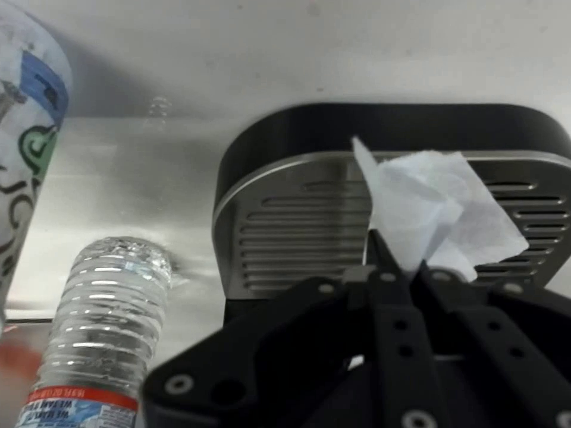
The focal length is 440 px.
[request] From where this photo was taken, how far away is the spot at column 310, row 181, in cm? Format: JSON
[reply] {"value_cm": 19.7}
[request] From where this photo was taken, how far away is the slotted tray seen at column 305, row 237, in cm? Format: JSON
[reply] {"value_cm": 22.9}
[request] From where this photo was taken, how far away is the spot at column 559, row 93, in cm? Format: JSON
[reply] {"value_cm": 20.2}
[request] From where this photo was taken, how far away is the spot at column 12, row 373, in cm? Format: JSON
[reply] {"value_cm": 34.8}
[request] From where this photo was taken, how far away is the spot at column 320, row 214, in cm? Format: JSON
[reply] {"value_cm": 21.5}
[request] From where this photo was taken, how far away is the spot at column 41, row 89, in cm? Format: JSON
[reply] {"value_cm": 17.1}
